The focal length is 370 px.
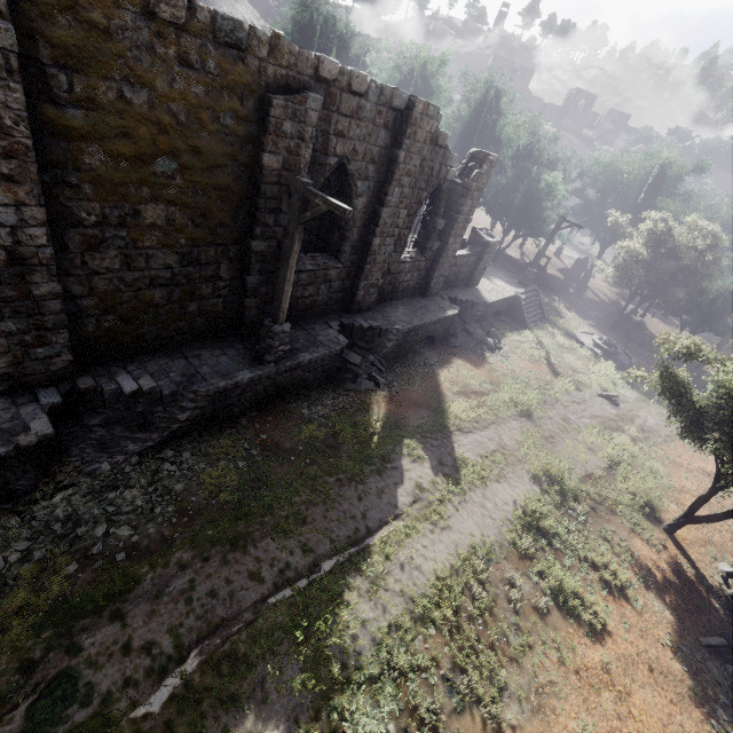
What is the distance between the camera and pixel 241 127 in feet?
25.3

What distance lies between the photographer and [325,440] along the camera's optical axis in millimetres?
10398

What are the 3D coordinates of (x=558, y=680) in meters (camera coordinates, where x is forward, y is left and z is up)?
(7.21, -3.78, -6.19)

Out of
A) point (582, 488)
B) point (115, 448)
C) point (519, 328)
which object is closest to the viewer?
point (115, 448)

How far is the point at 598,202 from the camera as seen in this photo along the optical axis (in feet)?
121

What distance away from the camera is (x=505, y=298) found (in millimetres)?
21844

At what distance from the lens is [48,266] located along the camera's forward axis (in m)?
6.44

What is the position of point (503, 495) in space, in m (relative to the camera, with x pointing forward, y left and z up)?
(10.77, -4.02, -3.78)

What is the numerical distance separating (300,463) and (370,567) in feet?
9.91

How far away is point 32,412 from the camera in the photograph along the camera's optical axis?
22.9 feet

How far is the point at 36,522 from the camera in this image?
6477 millimetres

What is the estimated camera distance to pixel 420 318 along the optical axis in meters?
15.6

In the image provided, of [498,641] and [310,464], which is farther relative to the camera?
[310,464]

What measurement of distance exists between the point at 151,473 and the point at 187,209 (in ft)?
18.9

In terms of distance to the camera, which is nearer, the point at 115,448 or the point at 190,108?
the point at 190,108

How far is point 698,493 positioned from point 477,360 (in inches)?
393

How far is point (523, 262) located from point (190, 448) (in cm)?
3795

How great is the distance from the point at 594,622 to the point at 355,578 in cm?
580

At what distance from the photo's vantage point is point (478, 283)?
22.1m

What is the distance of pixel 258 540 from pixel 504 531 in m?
6.31

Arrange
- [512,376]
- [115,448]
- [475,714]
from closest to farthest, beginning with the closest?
[475,714]
[115,448]
[512,376]

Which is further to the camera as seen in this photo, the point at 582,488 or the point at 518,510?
the point at 582,488

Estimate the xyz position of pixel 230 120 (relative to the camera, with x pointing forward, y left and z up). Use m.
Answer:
(7.50, 2.78, 5.03)
